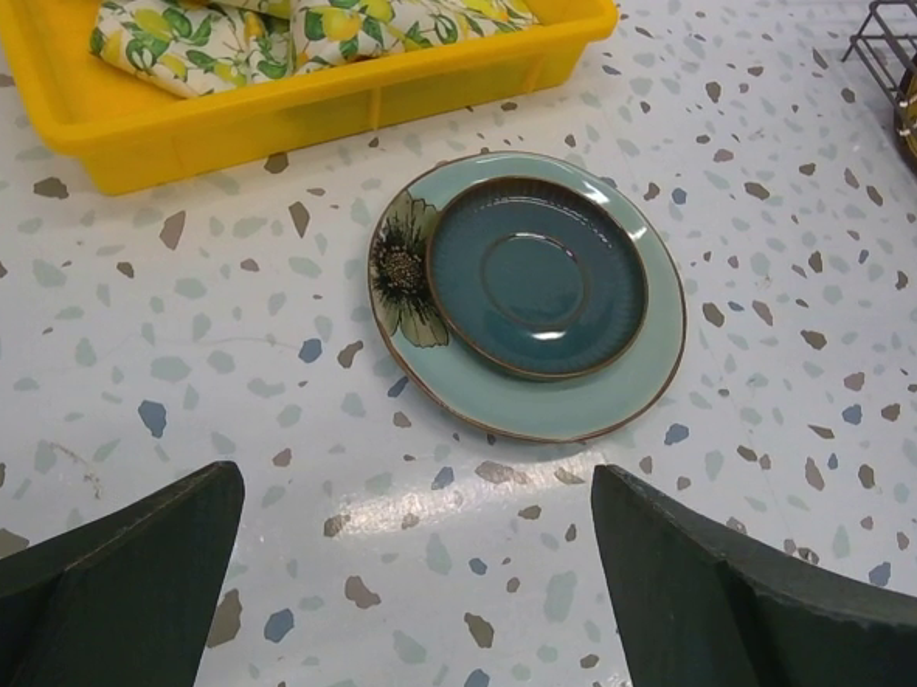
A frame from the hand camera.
How long is a straight line from the fingertips to the dark blue saucer at (537, 278)? Report lengths in m. Answer in a sentence. From the end effector fingertips to the dark blue saucer at (537, 278) it is 0.250m.
How far is the fingertip position from the pale green-blue plate at (593, 388)? Report lengths in m. Answer in a sentence. The gap between the jaw tips and the pale green-blue plate at (593, 388) is about 0.220m.
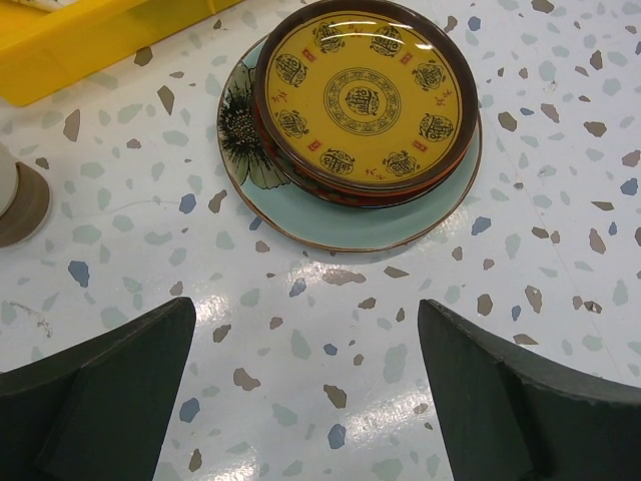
How long is a straight line from the fingertips to the brown-yellow patterned plate at (361, 95)? Report lengths in m. Answer in a sentence. From the end effector fingertips to the brown-yellow patterned plate at (361, 95) it is 0.181m.
How far is the fingertip position from the smooth-glazed pale green-blue plate at (331, 225)? Report lengths in m. Answer in a sentence. The gap between the jaw tips and the smooth-glazed pale green-blue plate at (331, 225) is about 0.131m.
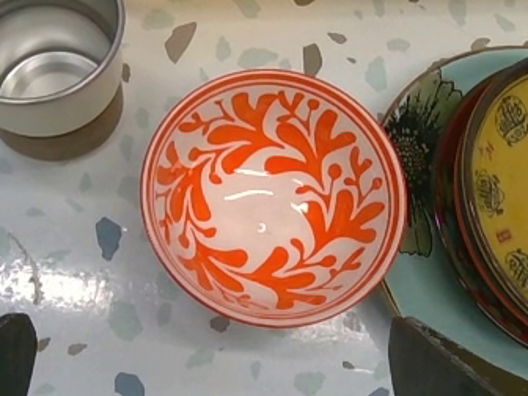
How long is a straight line from the fingertips to the red-patterned white bowl at (274, 198)? Report lengths in m. Answer in a sentence. From the end effector fingertips to the red-patterned white bowl at (274, 198) it is 0.163m.
How far is the fingertip position from the steel cup at (25, 27)? Report lengths in m. Answer in a sentence. The gap between the jaw tips and the steel cup at (25, 27) is about 0.220m.
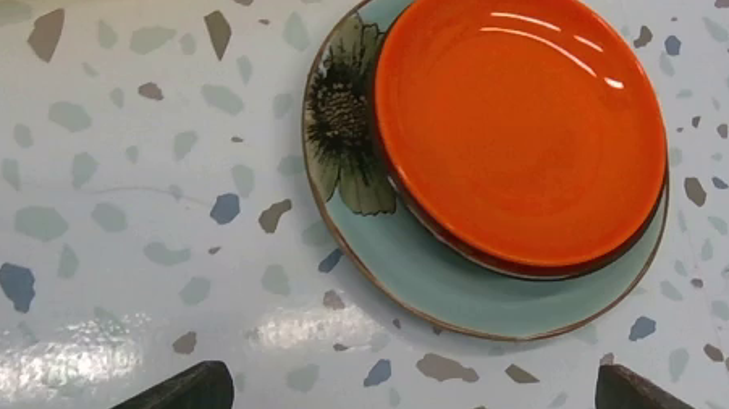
How long is a straight line from the fingertips to the orange-red dish at (521, 120)? Report lengths in m. Answer in a sentence. From the end effector fingertips to the orange-red dish at (521, 120) it is 0.200m.
How far is the fingertip position from the pale green-blue plate at (404, 261)? Report lengths in m. Answer in a sentence. The gap between the jaw tips and the pale green-blue plate at (404, 261) is about 0.147m.
